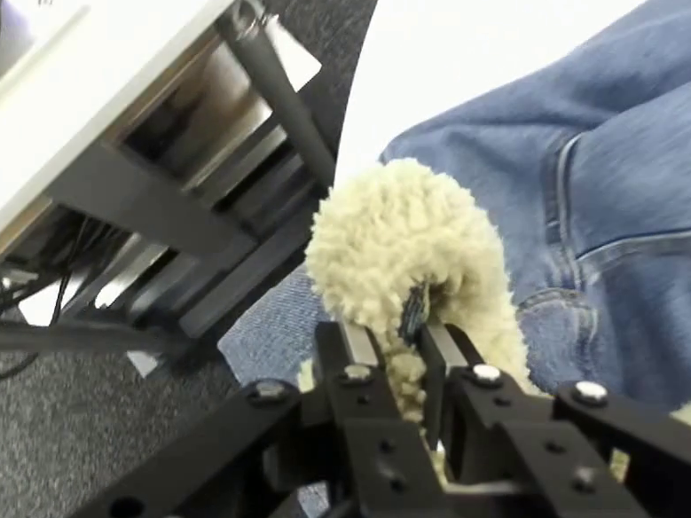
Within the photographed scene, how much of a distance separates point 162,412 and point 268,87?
79.3 cm

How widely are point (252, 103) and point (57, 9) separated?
449 mm

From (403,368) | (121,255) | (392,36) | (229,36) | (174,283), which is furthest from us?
(174,283)

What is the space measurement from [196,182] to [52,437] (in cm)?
71.0

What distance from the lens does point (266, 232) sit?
45.40 inches

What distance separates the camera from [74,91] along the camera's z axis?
18.87 inches

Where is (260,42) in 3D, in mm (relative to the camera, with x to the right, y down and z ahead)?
(-82, -207, 579)

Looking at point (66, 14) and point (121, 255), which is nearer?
point (66, 14)

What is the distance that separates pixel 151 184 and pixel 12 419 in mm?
859

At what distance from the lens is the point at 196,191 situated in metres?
0.940

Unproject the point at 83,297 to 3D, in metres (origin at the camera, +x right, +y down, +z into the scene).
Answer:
(-0.421, 0.062, 0.932)

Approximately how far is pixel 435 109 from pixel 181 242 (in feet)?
1.801

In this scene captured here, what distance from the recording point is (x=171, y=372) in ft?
3.986

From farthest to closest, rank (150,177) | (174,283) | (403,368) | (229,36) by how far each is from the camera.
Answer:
(174,283) → (150,177) → (229,36) → (403,368)

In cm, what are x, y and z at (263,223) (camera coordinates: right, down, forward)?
(-16.0, -6.7, 115.6)

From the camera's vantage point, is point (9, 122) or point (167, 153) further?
point (167, 153)

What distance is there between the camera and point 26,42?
48.6cm

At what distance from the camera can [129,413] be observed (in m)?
1.215

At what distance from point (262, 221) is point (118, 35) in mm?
685

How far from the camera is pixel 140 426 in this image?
1208 mm

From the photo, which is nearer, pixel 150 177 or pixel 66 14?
pixel 66 14

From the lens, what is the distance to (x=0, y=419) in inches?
49.56

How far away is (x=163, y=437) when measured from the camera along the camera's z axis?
119.7 centimetres
